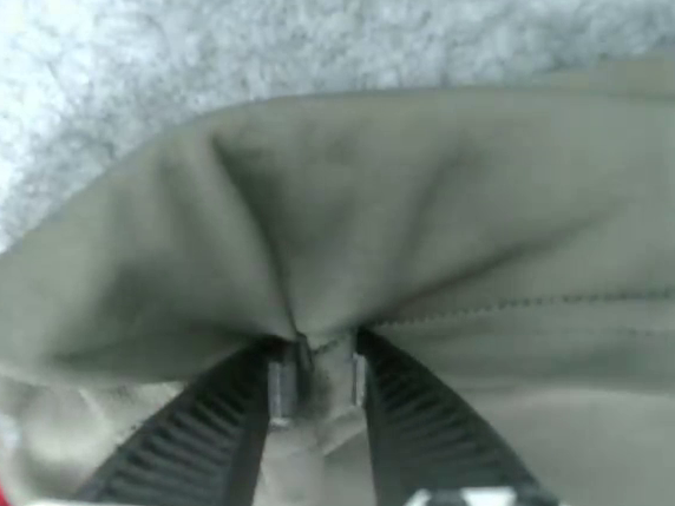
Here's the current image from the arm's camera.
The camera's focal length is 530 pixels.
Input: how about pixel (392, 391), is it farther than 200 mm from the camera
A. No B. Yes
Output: A
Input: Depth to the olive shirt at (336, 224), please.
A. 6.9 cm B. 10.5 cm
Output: B
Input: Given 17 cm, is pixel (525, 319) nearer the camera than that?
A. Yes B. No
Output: A
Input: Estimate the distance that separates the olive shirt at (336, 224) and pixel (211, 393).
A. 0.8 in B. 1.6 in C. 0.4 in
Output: B
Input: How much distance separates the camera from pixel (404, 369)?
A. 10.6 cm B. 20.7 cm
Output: A
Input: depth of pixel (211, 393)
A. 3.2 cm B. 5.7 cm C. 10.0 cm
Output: C
